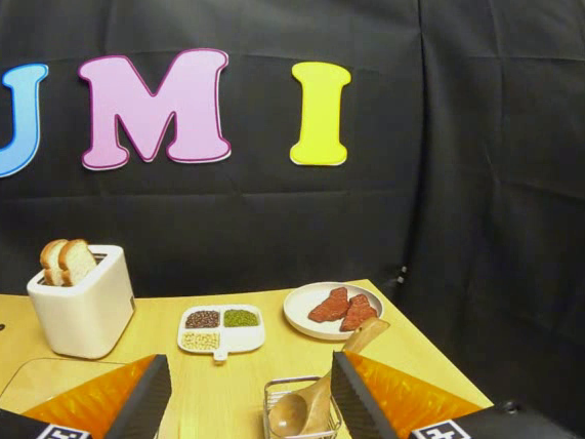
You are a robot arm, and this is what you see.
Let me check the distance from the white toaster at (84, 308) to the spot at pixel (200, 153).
46.9 centimetres
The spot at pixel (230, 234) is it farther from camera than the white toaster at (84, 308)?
Yes
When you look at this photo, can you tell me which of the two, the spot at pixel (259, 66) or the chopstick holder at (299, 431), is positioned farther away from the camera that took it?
The spot at pixel (259, 66)
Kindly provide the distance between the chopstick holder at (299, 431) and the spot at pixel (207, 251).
58.8 centimetres
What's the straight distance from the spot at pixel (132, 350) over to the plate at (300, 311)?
34.2 centimetres
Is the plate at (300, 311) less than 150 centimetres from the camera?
Yes
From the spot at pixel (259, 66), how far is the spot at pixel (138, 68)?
29.7 centimetres
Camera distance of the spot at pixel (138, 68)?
62.2 centimetres
